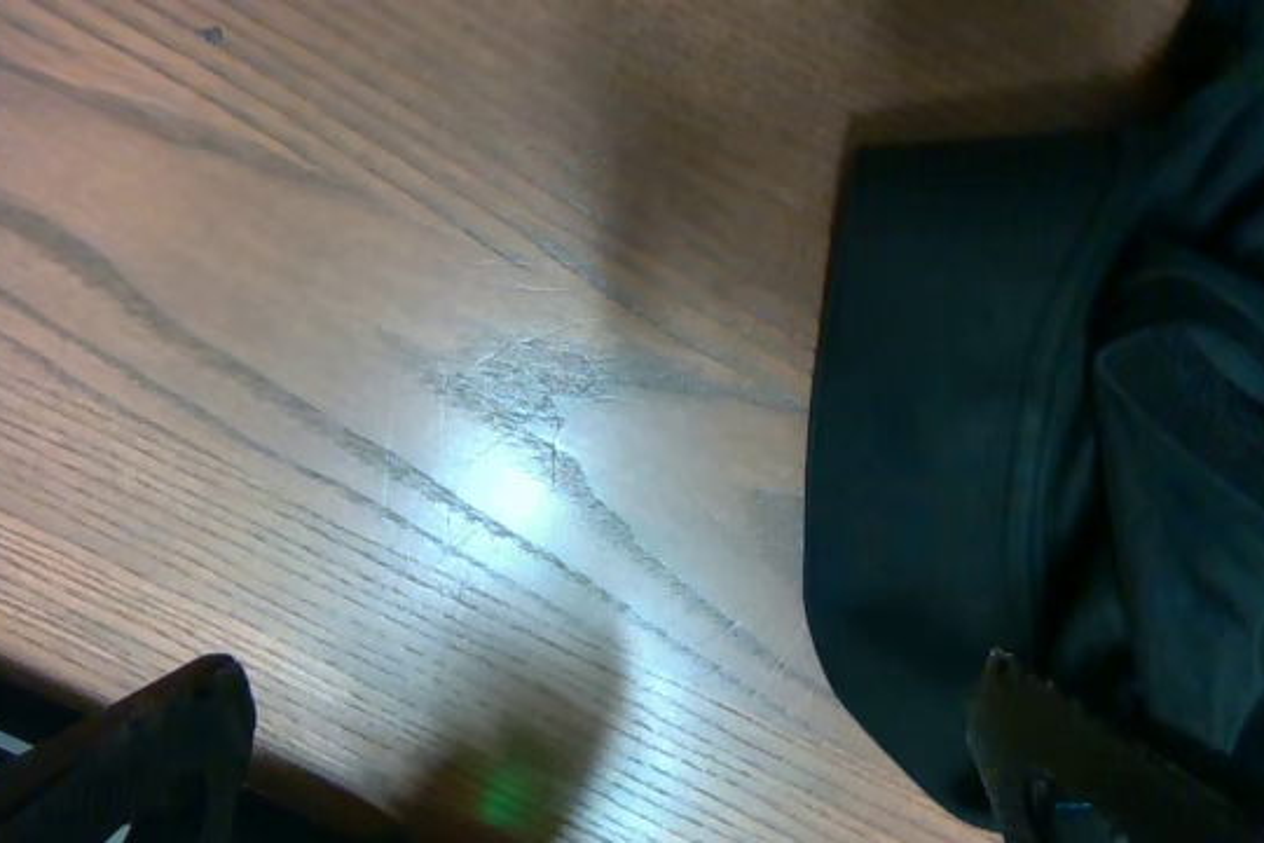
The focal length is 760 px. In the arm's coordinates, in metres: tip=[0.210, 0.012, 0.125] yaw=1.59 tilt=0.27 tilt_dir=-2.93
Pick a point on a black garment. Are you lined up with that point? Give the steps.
Black garment: pixel (1082, 420)
Spot straight below the gripper: (633, 446)
Gap right in the image ≈ 0.130 m
Gap up in the image ≈ 0.013 m
Image right, in the arm's axes = (cos(yaw), sin(yaw)) = (cos(1.59), sin(1.59)) = (-0.019, 1.000)
Image up, in the arm's axes = (-sin(yaw), cos(yaw)) = (-1.000, -0.019)
Move = gap right × image right + gap up × image up = 0.130 × (-0.019, 1.000) + 0.013 × (-1.000, -0.019) = (-0.015, 0.130) m
Goal = tip + move = (0.210, 0.012) + (-0.015, 0.130) = (0.195, 0.142) m
Distance to move = √((-0.015)² + 0.130²) = 0.131 m
Lined up (within 0.02 m)? 0.131 ≥ 0.02, so no
